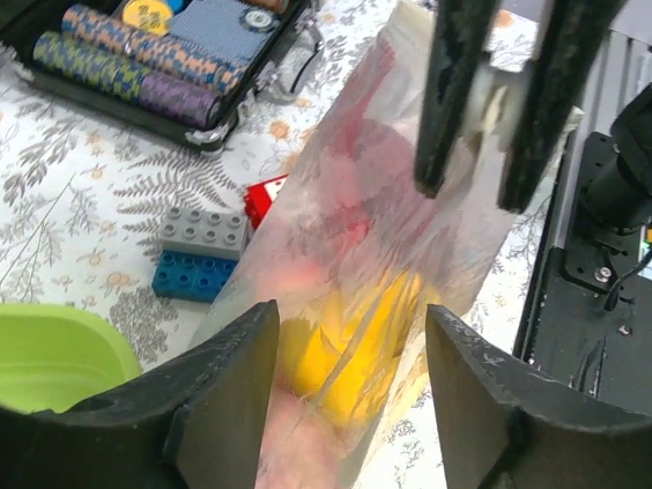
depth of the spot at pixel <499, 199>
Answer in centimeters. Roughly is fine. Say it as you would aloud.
nine centimetres
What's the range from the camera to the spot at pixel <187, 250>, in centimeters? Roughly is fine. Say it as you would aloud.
forty centimetres
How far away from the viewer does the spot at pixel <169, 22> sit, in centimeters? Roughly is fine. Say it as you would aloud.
fifty-three centimetres
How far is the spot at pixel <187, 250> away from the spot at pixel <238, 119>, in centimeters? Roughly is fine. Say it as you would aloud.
fifteen centimetres
